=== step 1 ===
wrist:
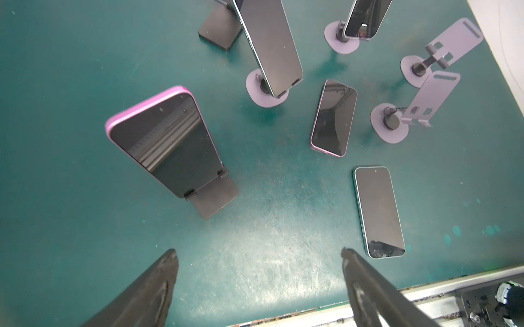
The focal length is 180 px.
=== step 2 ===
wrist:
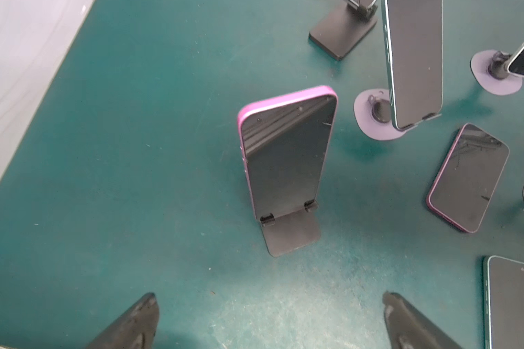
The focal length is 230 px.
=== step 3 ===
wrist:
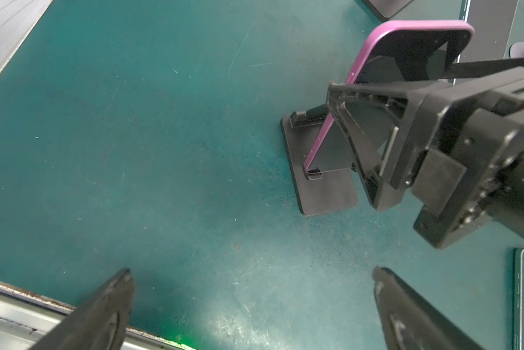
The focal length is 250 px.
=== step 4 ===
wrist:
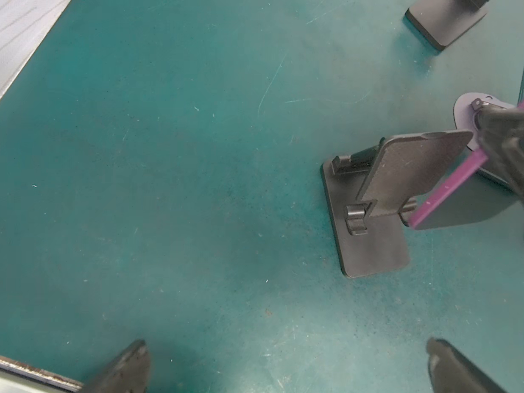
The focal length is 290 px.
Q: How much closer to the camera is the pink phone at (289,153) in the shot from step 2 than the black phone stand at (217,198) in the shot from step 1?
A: 112 mm
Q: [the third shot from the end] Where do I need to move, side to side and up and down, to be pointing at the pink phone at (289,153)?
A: right by 18 mm; up by 21 mm
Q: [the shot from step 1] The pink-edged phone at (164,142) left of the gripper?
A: yep
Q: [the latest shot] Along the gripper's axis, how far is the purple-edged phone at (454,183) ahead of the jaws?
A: 80 mm
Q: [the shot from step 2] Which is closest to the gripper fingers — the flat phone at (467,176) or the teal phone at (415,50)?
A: the teal phone
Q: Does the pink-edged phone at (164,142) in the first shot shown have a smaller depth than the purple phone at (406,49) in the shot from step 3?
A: nope
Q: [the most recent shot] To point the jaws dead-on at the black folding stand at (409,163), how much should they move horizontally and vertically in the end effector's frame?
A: right by 87 mm; up by 18 mm
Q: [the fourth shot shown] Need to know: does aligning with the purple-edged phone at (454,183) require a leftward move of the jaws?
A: nope
